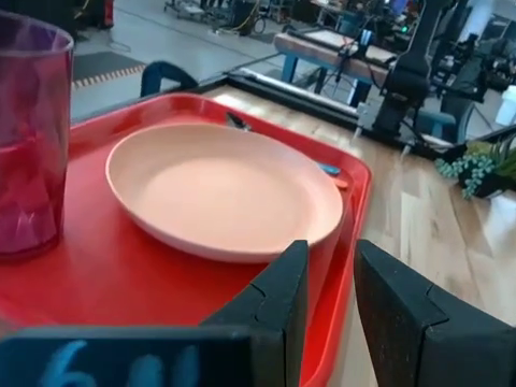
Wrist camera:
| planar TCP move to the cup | left 7 inches, up 1 inch |
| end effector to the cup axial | 4 inches |
